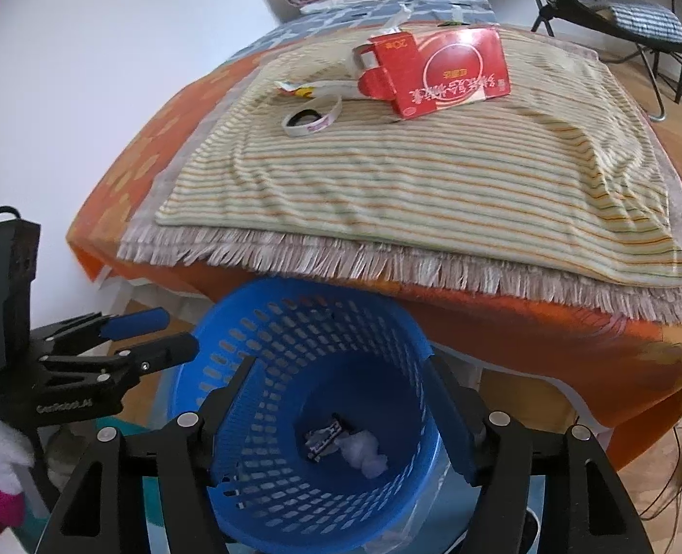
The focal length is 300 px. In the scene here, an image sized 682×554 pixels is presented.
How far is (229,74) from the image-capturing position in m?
0.585

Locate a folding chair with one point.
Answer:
(631, 15)

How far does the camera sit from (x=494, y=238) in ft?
0.536

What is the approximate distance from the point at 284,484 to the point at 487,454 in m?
0.321

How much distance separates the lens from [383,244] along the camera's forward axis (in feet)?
0.617

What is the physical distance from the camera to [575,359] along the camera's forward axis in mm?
180

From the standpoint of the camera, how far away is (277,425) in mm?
380

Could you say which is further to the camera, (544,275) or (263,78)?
(263,78)

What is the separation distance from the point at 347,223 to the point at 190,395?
0.749 feet

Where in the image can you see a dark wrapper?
(323,438)

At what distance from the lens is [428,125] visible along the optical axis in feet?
0.745

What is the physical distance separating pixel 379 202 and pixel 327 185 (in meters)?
0.048

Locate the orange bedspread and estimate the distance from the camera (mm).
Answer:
(543, 338), 165 mm

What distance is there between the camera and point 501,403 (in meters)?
0.360

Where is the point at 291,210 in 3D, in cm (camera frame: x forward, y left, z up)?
(22.0, 3.7, 5.1)

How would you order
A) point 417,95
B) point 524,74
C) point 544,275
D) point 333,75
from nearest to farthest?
point 544,275 < point 417,95 < point 524,74 < point 333,75

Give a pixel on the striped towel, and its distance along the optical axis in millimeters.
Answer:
[423,178], 201 millimeters

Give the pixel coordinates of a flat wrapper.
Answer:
[310, 90]

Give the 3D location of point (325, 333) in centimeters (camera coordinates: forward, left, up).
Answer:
(36.2, 1.9, -7.0)

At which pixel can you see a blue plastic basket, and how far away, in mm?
[213,338], 282 mm

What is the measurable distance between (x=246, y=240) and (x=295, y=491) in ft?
0.942

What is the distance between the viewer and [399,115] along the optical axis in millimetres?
227

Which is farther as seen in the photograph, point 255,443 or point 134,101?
point 134,101
